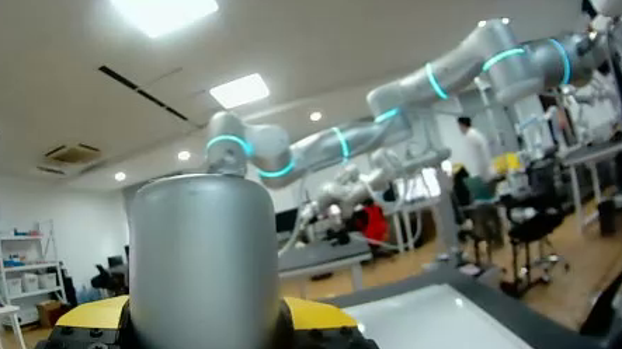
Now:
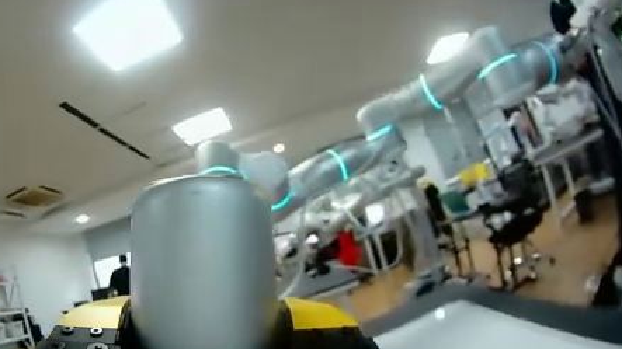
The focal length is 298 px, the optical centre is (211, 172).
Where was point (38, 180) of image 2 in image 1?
[77, 138]
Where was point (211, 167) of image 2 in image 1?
[220, 136]
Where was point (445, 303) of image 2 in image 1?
[431, 286]
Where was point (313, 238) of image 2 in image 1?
[335, 208]
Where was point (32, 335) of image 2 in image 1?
[64, 287]
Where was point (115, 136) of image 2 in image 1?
[154, 98]
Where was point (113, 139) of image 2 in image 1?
[151, 100]
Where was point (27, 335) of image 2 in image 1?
[59, 287]
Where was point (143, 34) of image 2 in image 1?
[179, 3]
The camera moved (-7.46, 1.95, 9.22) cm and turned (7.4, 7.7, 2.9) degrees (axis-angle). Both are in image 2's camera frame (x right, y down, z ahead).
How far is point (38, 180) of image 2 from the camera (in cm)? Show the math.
Same point in image 1: (77, 138)
Lens distortion: too large to triangulate
Depth by eye ≈ 339.3 cm
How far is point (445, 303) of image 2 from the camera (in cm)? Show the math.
Same point in image 1: (431, 286)
Lens distortion: too large to triangulate
Depth by eye ≈ 50.9 cm
